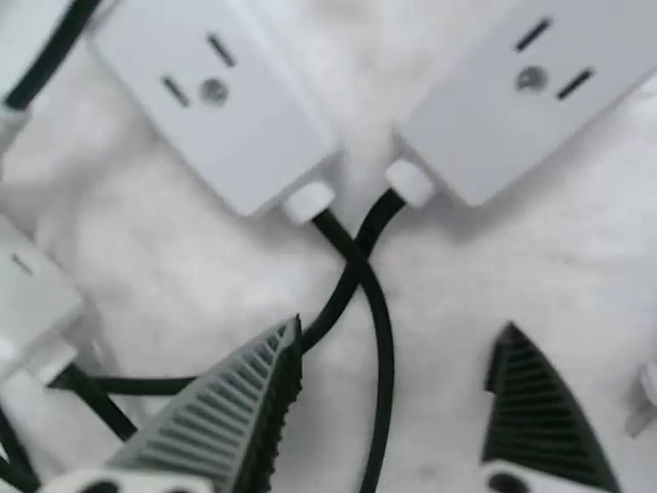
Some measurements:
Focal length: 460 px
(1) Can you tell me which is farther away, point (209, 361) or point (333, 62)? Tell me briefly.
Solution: Point (209, 361), by depth.
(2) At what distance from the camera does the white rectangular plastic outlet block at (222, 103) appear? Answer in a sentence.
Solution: Its depth is about 3.8 inches.
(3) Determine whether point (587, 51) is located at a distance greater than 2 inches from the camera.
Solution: Yep
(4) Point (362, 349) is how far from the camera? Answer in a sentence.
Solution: It's 5.2 inches away.
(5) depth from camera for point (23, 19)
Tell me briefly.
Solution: Looks like 4.4 inches.
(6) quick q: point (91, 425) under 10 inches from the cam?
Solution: Yep
